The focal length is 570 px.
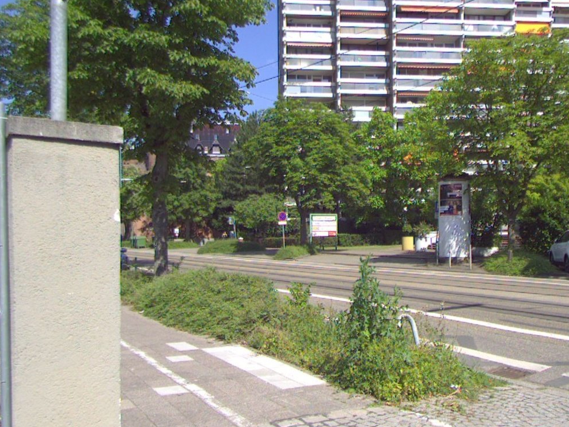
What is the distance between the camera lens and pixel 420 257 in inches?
1182

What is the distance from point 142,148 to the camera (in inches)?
578

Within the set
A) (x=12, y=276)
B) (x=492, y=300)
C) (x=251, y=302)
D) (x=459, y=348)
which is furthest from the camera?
(x=492, y=300)

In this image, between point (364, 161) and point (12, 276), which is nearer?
point (12, 276)

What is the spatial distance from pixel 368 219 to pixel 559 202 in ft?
96.6

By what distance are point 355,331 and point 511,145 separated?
18.9m

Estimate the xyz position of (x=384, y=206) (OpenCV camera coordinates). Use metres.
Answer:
(8.95, -0.57, 50.46)

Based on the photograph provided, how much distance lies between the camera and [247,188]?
212 feet

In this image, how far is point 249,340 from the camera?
799 cm

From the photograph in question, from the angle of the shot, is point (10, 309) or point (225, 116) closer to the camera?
point (10, 309)

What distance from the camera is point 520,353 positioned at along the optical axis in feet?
24.3

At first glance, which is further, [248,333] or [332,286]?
[332,286]

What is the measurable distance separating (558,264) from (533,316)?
46.9ft

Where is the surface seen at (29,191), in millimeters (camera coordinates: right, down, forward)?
(-1149, -93, 2638)

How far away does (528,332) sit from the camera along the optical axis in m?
8.65

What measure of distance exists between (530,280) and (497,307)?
6.31 metres

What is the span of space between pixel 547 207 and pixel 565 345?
22952 mm

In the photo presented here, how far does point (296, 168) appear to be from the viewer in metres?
37.8

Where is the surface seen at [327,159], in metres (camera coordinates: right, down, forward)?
(2.89, -3.47, 37.98)

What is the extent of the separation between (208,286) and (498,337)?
5116 millimetres

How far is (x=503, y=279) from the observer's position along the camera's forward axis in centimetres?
1684

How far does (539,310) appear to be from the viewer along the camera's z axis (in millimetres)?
10521

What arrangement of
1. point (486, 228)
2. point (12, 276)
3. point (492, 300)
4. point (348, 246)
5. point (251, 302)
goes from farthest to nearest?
point (348, 246) → point (486, 228) → point (492, 300) → point (251, 302) → point (12, 276)
